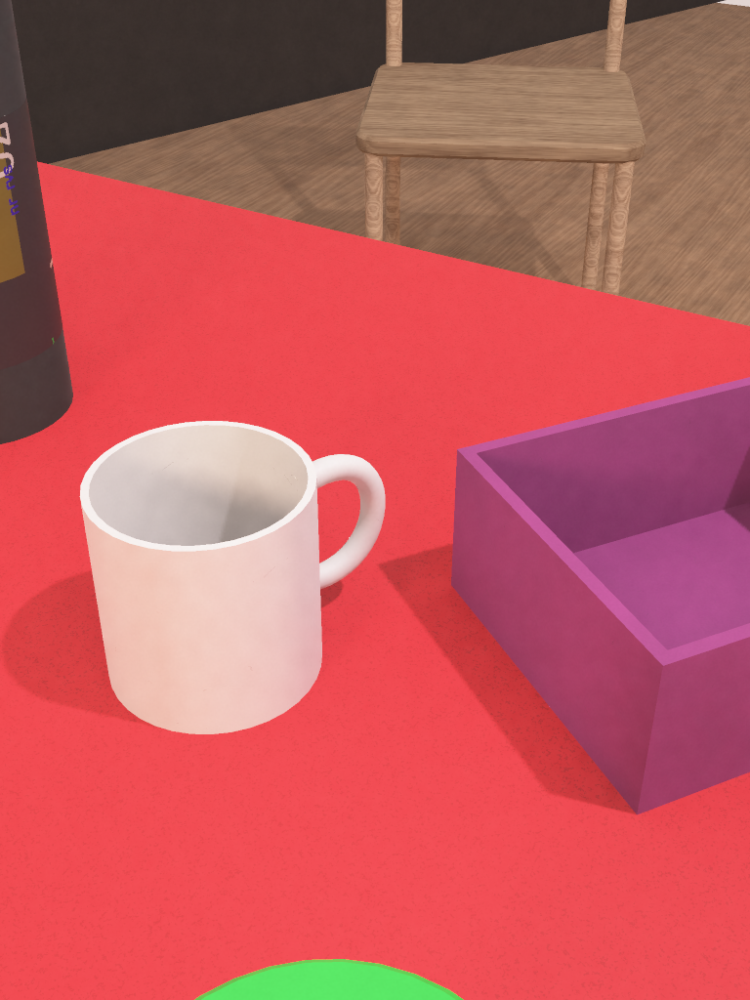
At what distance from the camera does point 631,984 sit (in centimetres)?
36.5

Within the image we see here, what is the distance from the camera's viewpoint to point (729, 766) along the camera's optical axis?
1.399 ft

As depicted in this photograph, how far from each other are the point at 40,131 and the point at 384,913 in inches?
117.67

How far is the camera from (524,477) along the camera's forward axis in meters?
0.498

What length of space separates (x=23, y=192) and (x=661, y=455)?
0.309 meters

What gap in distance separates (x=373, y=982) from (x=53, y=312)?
1.514 ft

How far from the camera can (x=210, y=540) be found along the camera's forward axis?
0.498 m

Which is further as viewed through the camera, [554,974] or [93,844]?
[93,844]

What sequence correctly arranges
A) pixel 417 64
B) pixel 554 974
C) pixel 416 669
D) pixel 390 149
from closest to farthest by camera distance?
pixel 554 974 < pixel 416 669 < pixel 390 149 < pixel 417 64

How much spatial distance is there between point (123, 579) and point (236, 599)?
0.039 meters

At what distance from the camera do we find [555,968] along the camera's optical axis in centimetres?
37.0

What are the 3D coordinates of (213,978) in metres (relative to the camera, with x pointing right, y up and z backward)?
(-0.048, -0.141, -0.367)

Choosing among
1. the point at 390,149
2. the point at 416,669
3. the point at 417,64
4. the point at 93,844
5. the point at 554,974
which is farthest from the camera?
the point at 417,64

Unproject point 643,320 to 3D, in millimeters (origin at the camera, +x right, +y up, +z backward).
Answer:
(156, 104, -725)

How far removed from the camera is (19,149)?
21.92 inches

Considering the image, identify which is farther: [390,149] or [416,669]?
[390,149]

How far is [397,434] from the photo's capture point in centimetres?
62.0

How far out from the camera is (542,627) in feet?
1.478

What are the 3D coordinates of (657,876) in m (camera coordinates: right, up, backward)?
(0.090, -0.120, -0.397)

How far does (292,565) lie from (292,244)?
0.435m

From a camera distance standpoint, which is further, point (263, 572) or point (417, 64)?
point (417, 64)

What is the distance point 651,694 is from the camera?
0.390m

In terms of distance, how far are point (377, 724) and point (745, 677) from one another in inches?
5.19
